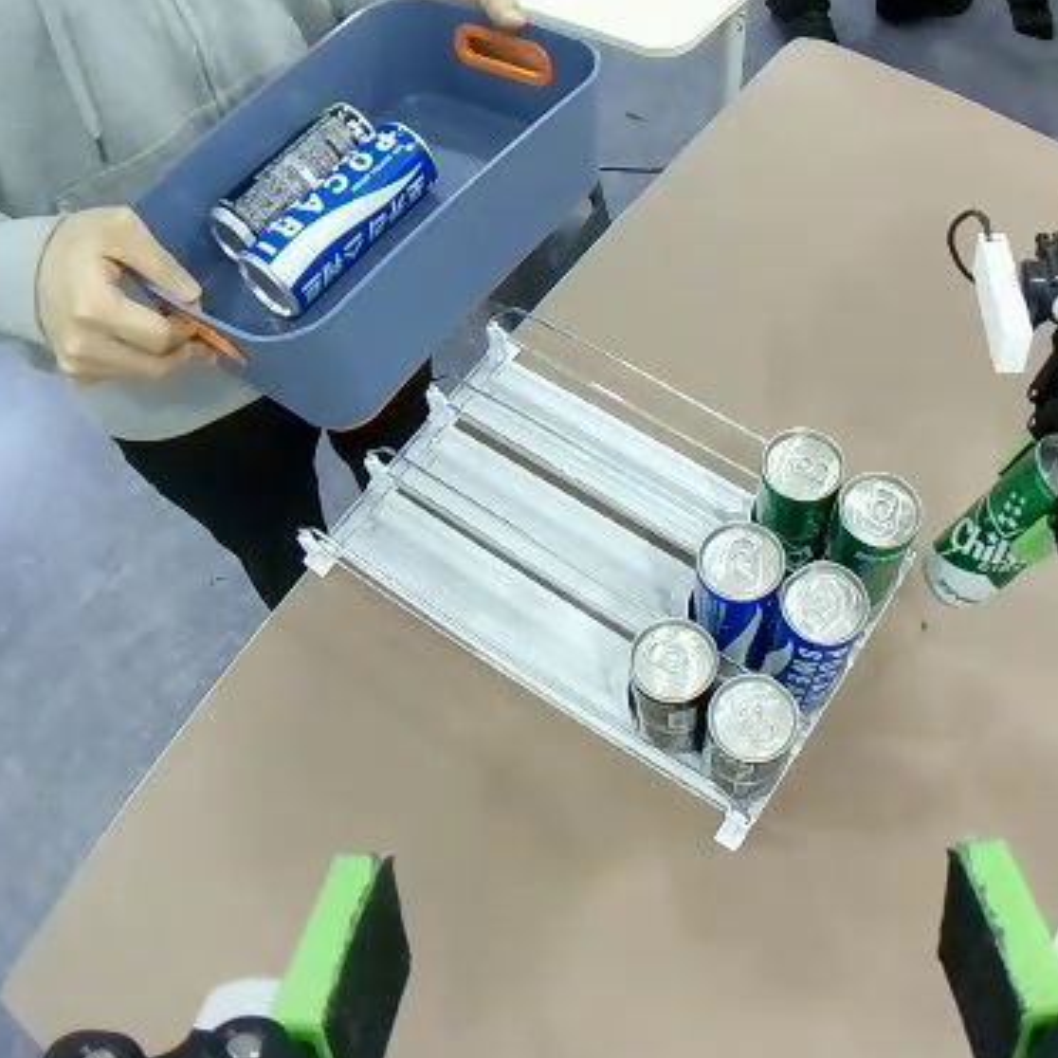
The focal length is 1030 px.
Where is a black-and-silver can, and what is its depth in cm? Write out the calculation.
Location: (675, 669)
Edges: (629, 680), (711, 689)
Size in the image = sqrt((711 - 629)^2 + (689 - 680)^2) = 82 px
Actual size ≈ 4.7 cm
Distance = focal length * actual size / size in the image = 1030 * 4.7 / 82 = 59.0 cm
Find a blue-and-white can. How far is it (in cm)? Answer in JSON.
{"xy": [820, 627], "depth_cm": 57.4}
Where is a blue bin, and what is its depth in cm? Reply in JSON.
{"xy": [504, 106], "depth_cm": 66.0}
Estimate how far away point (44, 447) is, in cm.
182.8
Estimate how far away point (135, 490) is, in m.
1.788
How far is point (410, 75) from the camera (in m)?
0.661
